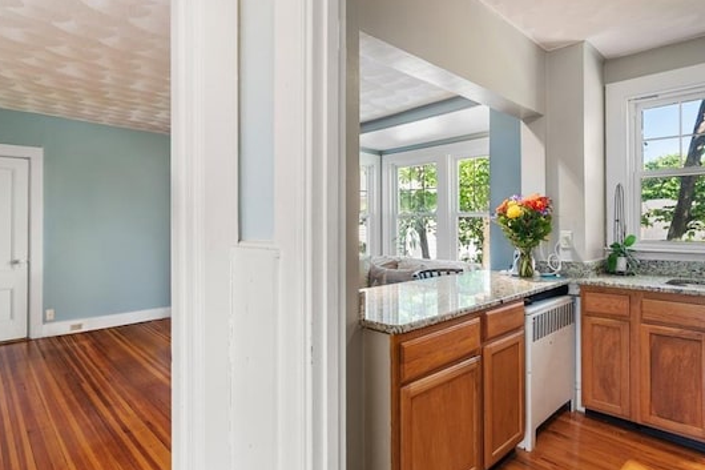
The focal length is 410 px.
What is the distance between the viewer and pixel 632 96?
284 cm

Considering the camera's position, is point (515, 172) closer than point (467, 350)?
No

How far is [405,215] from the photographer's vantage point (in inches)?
218

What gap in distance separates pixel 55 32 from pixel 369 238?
4090 millimetres

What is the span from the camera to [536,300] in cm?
247

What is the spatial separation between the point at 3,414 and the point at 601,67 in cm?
474

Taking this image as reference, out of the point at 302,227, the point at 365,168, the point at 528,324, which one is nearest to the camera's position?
the point at 302,227

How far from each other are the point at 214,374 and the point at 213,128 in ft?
1.99

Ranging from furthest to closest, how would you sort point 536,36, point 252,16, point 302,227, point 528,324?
point 536,36 → point 528,324 → point 252,16 → point 302,227

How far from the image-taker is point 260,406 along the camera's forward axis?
0.95 m

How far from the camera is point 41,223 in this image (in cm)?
452

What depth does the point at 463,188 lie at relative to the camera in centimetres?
482

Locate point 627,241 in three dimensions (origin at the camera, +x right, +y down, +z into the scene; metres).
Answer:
(1.89, 0.04, 2.78)

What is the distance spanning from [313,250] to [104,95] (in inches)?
153

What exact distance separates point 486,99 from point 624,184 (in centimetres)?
130

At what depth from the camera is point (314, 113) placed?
32.9 inches

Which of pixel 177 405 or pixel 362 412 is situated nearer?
pixel 177 405

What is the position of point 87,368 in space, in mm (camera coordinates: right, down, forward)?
(-2272, 1138, 3636)

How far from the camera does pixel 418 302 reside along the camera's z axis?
187 centimetres

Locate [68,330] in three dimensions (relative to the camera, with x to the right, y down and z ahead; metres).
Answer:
(-3.16, 1.06, 4.72)

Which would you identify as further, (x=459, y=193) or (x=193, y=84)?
(x=459, y=193)

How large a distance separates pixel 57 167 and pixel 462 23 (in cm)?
453

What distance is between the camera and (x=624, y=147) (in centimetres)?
289
